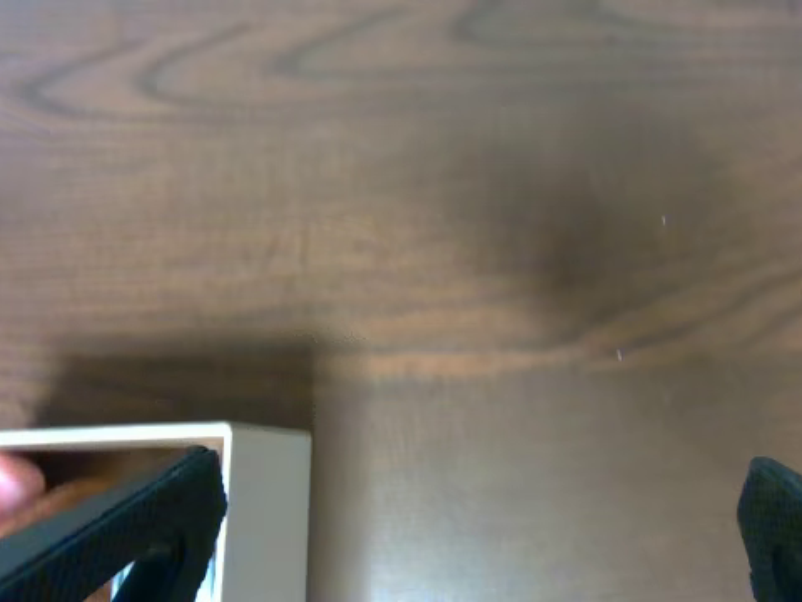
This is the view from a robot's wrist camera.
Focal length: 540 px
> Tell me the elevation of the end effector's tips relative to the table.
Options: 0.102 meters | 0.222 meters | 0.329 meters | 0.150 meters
0.222 meters
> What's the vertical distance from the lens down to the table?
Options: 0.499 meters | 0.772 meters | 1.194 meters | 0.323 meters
0.323 meters
